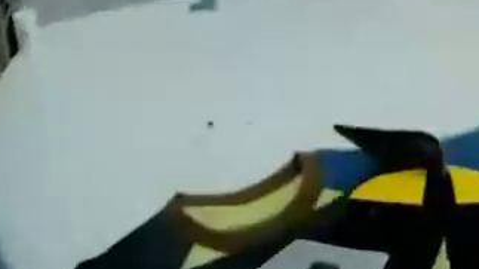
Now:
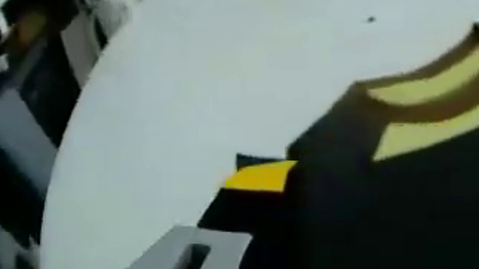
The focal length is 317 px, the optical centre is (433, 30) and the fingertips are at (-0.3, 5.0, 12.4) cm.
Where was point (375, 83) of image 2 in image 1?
[193, 200]
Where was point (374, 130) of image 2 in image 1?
[181, 247]
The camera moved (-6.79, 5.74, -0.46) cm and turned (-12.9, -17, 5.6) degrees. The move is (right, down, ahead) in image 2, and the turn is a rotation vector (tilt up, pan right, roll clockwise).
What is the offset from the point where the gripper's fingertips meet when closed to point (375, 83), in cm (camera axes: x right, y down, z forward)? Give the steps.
Same point in image 1: (193, 200)
Lens distortion: too large to triangulate
Depth by eye ≈ 23.5 cm
Right of the camera ≈ -4.4 cm
Down from the camera ≈ 4.1 cm
From the fingertips = (right, down, depth) - fingertips = (-4.4, 4.1, 23.5) - (-0.3, 5.0, 12.4) = (-4.1, -0.9, 11.1) cm
Between the fingers? no
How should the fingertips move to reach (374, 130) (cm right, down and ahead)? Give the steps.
Same point in image 1: (181, 247)
Lens distortion: too large to triangulate
Depth by eye ≈ 19.6 cm
Right of the camera ≈ -3.8 cm
Down from the camera ≈ 6.5 cm
From the fingertips = (right, down, depth) - fingertips = (-3.8, 6.5, 19.6) - (-0.3, 5.0, 12.4) = (-3.5, 1.5, 7.2) cm
Between the fingers? no
